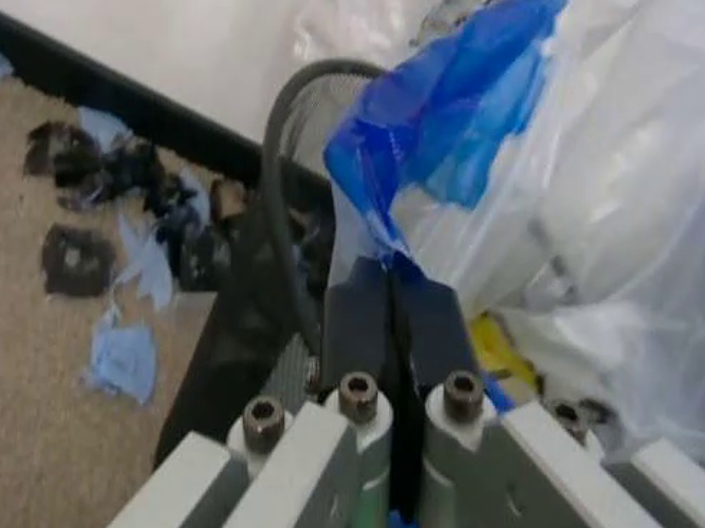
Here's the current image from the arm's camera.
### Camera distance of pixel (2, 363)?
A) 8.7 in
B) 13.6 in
B

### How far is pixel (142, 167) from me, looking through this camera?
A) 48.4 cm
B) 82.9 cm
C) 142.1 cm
A

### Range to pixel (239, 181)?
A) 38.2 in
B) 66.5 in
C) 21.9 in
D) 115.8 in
C

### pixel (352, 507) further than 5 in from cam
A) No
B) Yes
A

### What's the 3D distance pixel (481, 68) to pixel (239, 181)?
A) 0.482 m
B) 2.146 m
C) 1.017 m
A

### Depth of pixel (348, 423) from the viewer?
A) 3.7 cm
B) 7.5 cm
B

